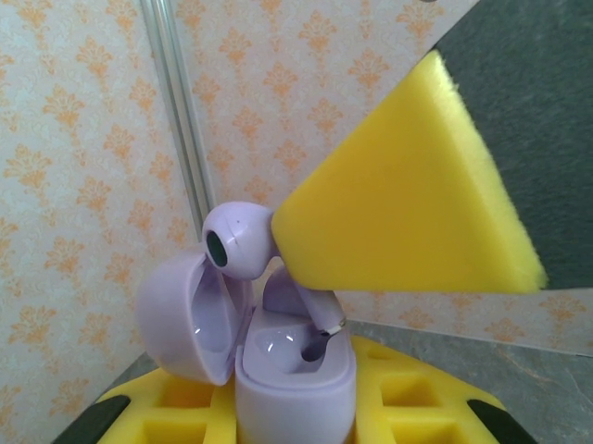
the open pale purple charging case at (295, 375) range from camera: 5.4cm.
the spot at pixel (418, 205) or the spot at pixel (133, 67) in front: The spot at pixel (418, 205).
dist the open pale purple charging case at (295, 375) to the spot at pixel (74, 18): 59.9cm.
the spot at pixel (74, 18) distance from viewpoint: 48.5cm.
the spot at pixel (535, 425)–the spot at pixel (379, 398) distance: 49.8cm.
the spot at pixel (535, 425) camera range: 42.4cm.
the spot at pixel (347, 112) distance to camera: 56.0cm.
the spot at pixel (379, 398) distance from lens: 6.1cm.
